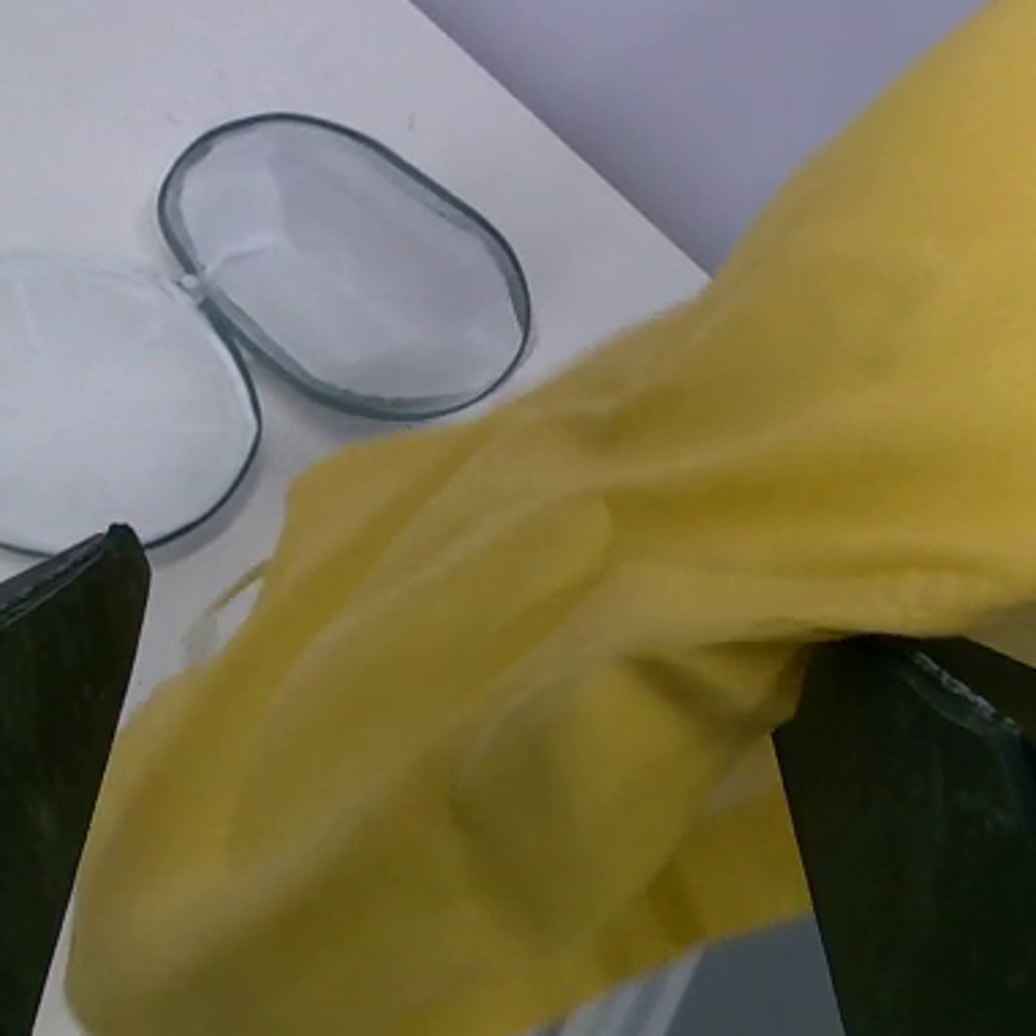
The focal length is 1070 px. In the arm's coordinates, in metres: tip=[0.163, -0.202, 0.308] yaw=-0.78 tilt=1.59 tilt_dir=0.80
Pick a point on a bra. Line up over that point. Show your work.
Bra: at (871, 452)
Going straight down, the gripper lands at: (443, 557)
Offset right in the image ~ 0.025 m
Offset up in the image ~ -0.011 m, ignoring height (the point only appears above the landing spot because of the viewpoint)
Image right, in the arm's axes = (cos(yaw), sin(yaw)) = (cos(-0.78), sin(-0.78)) = (0.711, -0.703)
Image up, in the arm's axes = (-sin(yaw), cos(yaw)) = (0.703, 0.711)
Move = offset right * image right + offset up * image up = 0.025 * (0.711, -0.703) + (-0.011) * (0.703, 0.711) = (0.010, -0.025) m
New position = tip + move = (0.163, -0.202) + (0.010, -0.025) = (0.173, -0.227) m
Length of the move = sqrt(0.010**2 + (-0.025)**2) = 0.027 m
Lined up to begin with (within 0.02 m)? 0.027 >= 0.02, so no
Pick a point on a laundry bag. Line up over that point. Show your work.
Laundry bag: at (205, 319)
Going straight down, the gripper lands at: (443, 557)
Offset right in the image ~ -0.006 m
Offset up in the image ~ 0.316 m
Image right, in the arm's axes = (cos(yaw), sin(yaw)) = (cos(-0.78), sin(-0.78)) = (0.711, -0.703)
Image up, in the arm's axes = (-sin(yaw), cos(yaw)) = (0.703, 0.711)
Move = offset right * image right + offset up * image up = -0.006 * (0.711, -0.703) + 0.316 * (0.703, 0.711) = (0.218, 0.229) m
New position = tip + move = (0.163, -0.202) + (0.218, 0.229) = (0.381, 0.027) m
Length of the move = sqrt(0.218**2 + 0.229**2) = 0.316 m
Lined up to begin with (within 0.02 m)? 0.316 >= 0.02, so no
